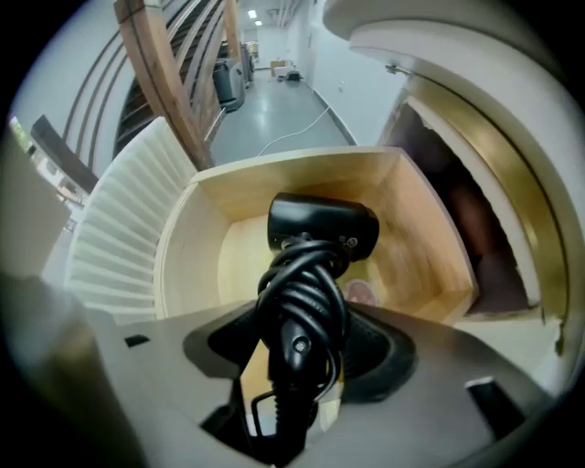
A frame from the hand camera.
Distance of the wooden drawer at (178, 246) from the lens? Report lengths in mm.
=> Maybe 118 millimeters.
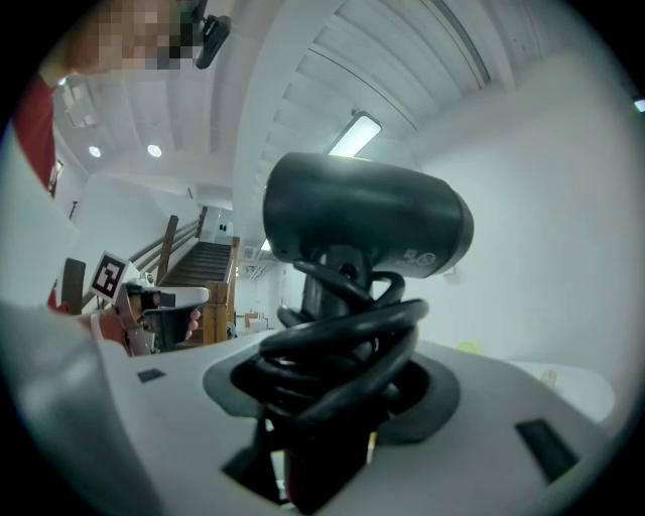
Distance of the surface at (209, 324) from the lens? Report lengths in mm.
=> Maybe 819 millimeters.
